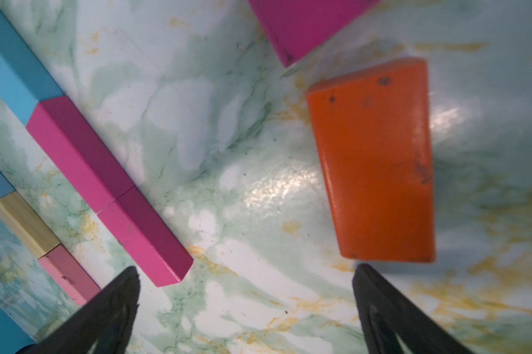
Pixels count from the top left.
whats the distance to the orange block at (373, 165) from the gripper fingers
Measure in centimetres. 6.8 cm in a straight line.
